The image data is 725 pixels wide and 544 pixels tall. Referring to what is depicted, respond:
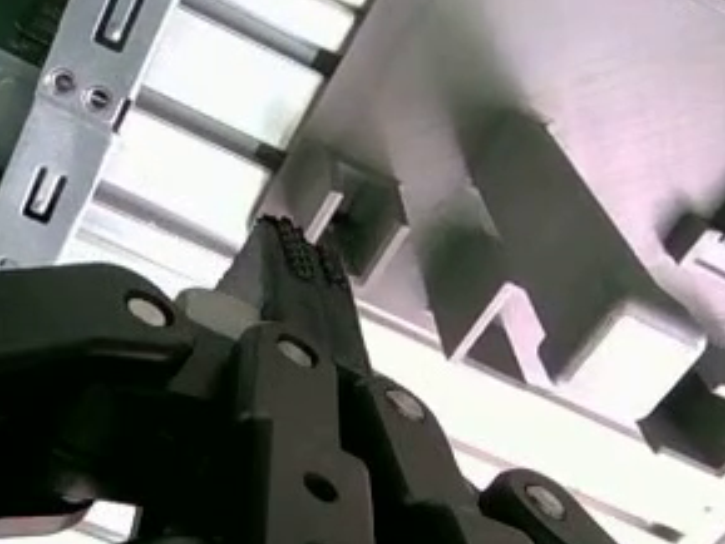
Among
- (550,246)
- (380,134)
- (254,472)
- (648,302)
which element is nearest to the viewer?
(254,472)

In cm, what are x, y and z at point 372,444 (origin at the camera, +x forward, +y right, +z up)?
(12.0, 0.1, -2.1)

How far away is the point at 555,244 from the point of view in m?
0.295

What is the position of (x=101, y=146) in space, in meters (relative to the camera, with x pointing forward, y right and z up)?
(0.182, -0.049, 0.023)

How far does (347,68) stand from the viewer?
352mm

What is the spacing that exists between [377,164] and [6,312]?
27.6 cm

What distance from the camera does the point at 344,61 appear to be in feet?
1.153

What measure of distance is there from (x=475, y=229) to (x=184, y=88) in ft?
0.394

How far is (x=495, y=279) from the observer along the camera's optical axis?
35.9 centimetres

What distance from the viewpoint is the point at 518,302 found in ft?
1.317

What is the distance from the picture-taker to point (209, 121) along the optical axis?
0.361 meters

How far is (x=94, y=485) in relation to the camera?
107 millimetres

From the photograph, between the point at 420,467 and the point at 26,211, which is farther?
the point at 26,211

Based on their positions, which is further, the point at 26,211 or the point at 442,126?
the point at 442,126

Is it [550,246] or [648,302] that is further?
[550,246]

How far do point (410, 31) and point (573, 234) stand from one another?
0.332 feet

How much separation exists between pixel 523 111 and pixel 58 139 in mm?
218

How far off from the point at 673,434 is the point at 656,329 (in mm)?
182

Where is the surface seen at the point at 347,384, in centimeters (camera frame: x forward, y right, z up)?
(13.1, -0.2, -1.5)

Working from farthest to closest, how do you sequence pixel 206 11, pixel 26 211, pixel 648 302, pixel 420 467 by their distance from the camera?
pixel 206 11 → pixel 648 302 → pixel 26 211 → pixel 420 467

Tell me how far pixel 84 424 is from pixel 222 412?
1.6cm

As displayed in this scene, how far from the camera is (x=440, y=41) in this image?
1.153ft

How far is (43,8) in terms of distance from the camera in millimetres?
217
